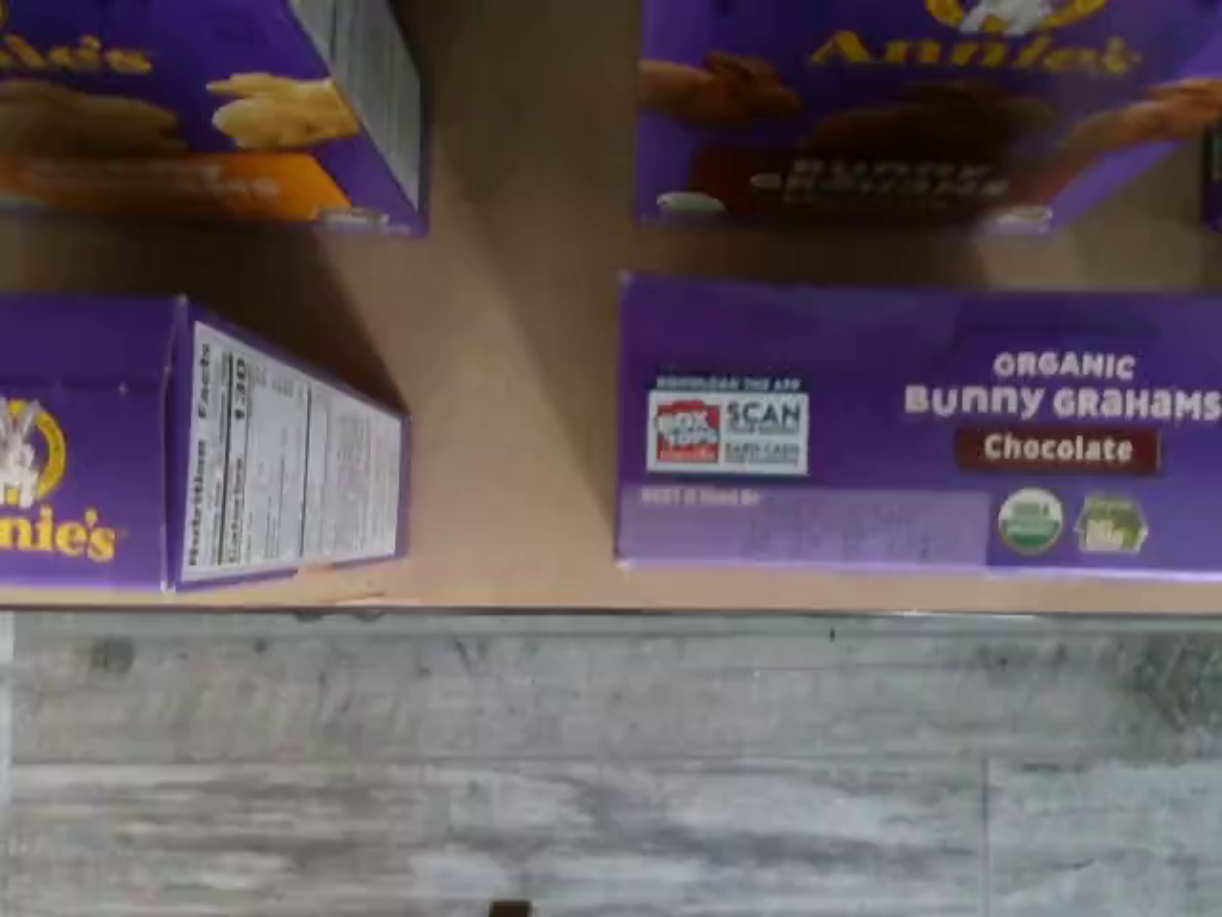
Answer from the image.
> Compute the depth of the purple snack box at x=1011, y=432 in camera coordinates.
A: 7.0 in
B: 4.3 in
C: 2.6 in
A
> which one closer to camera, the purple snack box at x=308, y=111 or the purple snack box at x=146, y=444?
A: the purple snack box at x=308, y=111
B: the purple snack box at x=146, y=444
B
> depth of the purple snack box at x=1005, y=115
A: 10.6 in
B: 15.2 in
A
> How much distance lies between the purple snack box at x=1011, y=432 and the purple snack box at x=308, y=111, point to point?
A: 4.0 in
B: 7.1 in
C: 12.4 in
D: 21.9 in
B
